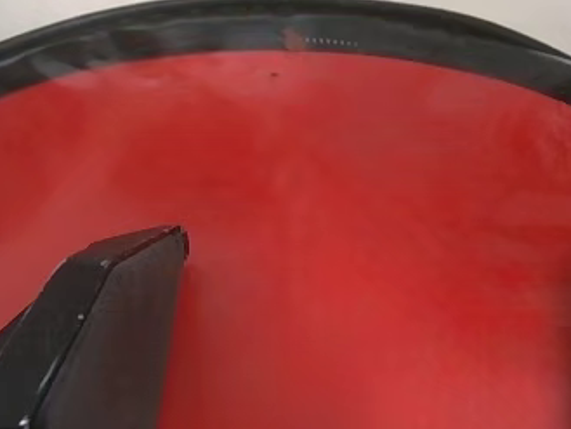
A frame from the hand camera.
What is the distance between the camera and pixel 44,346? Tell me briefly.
The estimated depth of pixel 44,346 from the camera is 0.068 m.

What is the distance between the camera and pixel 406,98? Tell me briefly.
The estimated depth of pixel 406,98 from the camera is 0.129 m.

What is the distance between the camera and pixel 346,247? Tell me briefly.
The estimated depth of pixel 346,247 from the camera is 0.110 m.

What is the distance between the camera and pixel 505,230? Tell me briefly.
The estimated depth of pixel 505,230 from the camera is 0.108 m.

